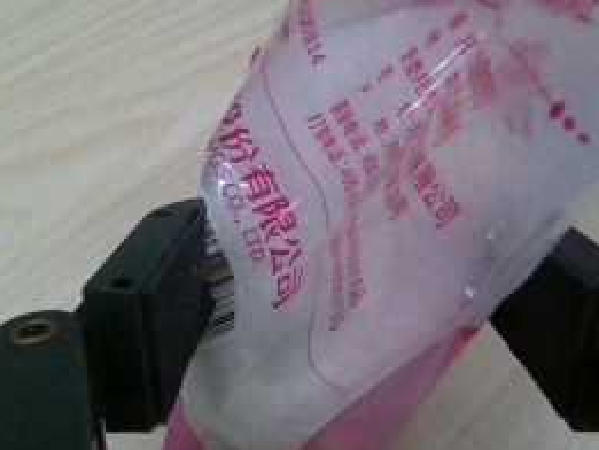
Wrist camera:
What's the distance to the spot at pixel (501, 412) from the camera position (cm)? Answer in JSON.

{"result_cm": 12.1}

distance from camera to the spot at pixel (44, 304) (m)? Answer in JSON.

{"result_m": 0.136}

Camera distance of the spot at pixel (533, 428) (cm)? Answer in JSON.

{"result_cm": 11.9}

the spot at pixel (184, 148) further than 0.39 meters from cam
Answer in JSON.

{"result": false}

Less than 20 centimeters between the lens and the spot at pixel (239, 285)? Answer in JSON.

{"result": true}

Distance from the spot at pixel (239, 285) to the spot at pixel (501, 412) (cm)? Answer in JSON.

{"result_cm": 8.0}

